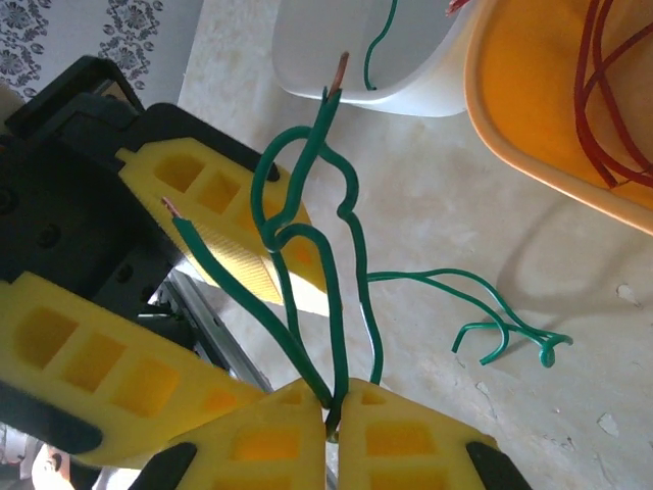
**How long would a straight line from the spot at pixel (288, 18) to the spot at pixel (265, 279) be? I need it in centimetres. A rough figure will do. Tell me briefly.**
roughly 23 cm

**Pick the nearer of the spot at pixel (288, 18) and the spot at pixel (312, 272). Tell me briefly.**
That's the spot at pixel (312, 272).

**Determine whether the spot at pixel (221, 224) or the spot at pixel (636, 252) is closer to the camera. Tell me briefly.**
That's the spot at pixel (221, 224).

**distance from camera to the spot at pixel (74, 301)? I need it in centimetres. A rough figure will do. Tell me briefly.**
Estimated at 9 cm.

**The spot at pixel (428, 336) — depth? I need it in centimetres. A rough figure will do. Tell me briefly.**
Around 23 cm.

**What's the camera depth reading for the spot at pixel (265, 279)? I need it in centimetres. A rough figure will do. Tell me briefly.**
Its depth is about 11 cm.

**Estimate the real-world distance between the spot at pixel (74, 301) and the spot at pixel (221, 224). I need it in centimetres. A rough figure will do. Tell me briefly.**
It comes to 4 cm.

